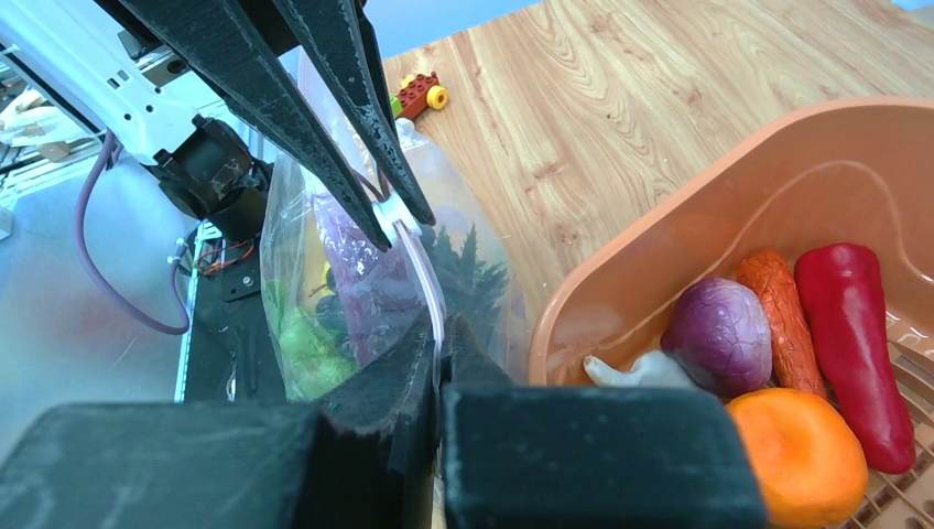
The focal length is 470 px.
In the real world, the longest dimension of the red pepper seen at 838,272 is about 5 inches.
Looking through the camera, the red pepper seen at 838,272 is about 12 inches away.
